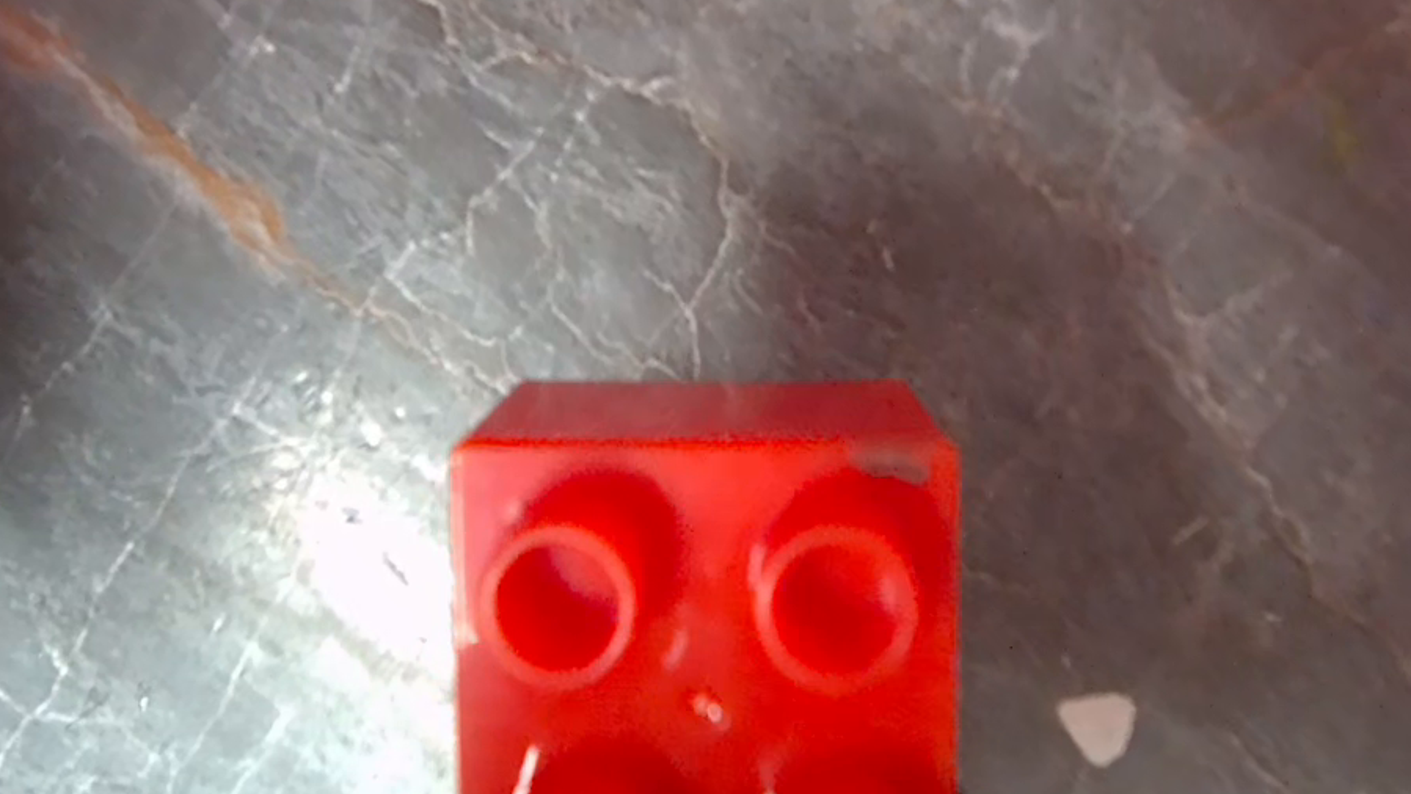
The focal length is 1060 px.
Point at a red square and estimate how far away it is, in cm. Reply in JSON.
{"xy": [705, 543], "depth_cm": 6.6}
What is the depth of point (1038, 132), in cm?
12.2
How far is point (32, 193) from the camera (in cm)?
12.6
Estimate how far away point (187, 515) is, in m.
0.13
